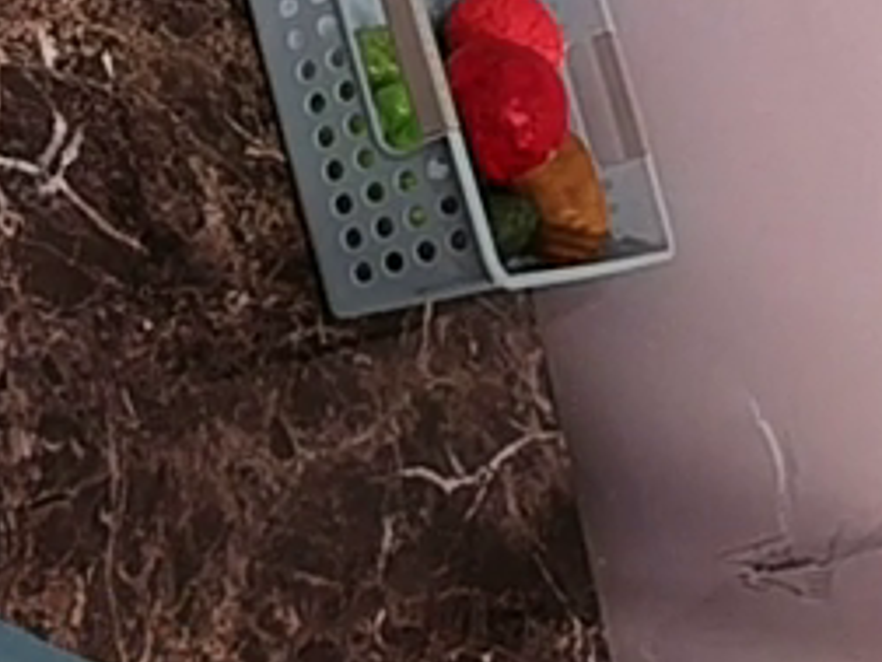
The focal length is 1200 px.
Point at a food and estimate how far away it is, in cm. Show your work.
Pixel: (509, 12)
Edges: (452, 9), (562, 31)
Size in pixels = √((562 - 452)² + (31 - 9)²) = 112 px
Physical size ≈ 6.3 cm
Distance from the camera = focal length · physical size / size in pixels = 1200 · 6.3 / 112 = 67.5 cm
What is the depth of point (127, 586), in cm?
35.4
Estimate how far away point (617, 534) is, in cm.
77.9
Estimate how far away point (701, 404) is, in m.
0.760
